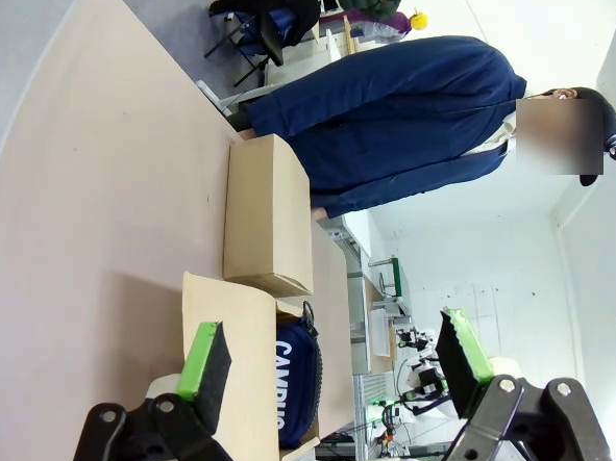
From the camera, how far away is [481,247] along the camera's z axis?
12.524 feet

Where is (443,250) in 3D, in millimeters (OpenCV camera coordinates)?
(1496, 220, 3996)

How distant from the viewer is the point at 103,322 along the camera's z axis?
331 mm

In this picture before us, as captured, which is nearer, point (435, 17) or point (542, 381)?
point (435, 17)

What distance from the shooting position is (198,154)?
0.540m

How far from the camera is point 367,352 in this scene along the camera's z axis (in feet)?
7.401

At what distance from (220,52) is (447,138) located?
1.945 metres

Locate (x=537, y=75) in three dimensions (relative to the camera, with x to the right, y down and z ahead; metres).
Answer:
(1.898, -1.289, 2.546)

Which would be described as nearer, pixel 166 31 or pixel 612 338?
pixel 166 31

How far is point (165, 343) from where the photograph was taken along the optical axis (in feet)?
1.353

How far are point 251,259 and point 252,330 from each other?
12.9 centimetres

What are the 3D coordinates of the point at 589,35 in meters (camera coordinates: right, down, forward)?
(2.180, -1.515, 2.057)

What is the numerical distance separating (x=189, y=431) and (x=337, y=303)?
1094mm

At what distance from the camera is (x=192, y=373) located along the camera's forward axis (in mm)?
107

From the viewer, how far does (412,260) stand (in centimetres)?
412.0

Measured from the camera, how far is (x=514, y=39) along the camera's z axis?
2353 mm

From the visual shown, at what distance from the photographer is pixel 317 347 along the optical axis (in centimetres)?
61.2

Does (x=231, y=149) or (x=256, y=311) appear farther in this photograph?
(x=231, y=149)

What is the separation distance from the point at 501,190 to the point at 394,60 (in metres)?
3.291

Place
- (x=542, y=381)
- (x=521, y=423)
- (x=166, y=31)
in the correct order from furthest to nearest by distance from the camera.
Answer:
1. (x=542, y=381)
2. (x=166, y=31)
3. (x=521, y=423)

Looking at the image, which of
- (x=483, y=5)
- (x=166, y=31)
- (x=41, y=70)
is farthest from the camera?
(x=483, y=5)

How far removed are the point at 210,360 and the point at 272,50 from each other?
2.284 metres

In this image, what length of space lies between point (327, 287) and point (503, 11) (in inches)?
99.13
